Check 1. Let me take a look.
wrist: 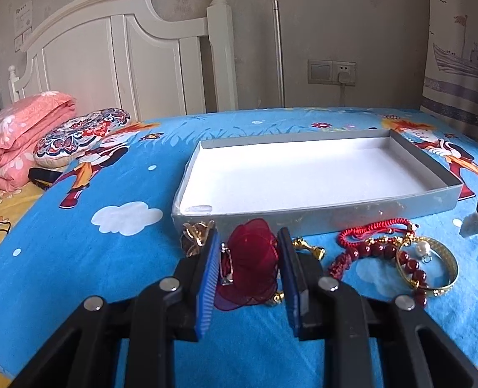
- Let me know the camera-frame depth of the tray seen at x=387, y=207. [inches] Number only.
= 8.0
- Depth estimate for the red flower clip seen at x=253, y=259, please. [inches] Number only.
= 4.2
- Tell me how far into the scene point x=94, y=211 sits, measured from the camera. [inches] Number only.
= 10.9
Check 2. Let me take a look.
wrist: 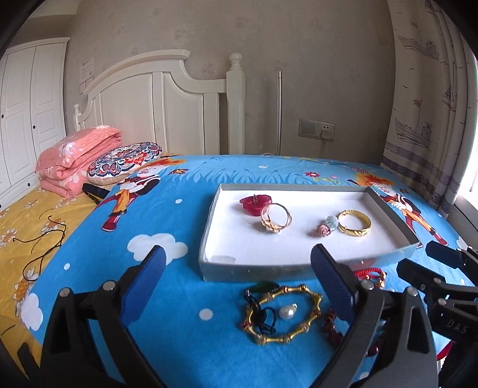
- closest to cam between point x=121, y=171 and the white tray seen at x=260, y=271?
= white tray seen at x=260, y=271
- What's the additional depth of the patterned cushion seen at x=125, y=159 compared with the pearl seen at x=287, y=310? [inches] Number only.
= 19.0
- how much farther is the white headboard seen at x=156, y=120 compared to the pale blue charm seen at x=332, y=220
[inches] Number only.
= 26.6
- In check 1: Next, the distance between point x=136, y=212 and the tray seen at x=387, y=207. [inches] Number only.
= 10.1
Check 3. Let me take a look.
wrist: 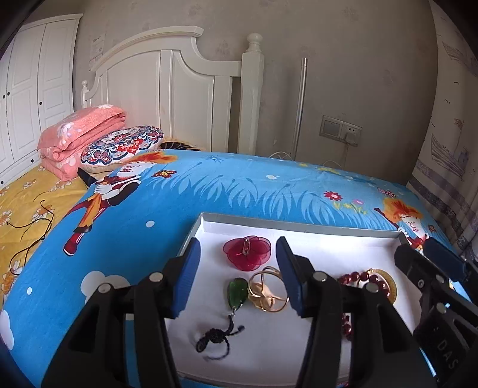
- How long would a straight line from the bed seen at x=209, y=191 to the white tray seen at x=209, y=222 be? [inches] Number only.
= 4.1
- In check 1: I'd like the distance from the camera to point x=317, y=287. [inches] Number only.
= 2.9
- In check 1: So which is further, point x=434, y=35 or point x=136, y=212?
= point x=434, y=35
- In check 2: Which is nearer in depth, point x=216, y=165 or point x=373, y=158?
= point x=216, y=165
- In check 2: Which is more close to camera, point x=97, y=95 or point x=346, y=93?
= point x=346, y=93
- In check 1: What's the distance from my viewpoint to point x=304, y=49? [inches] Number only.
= 30.8
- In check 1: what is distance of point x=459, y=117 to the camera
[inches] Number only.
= 18.1
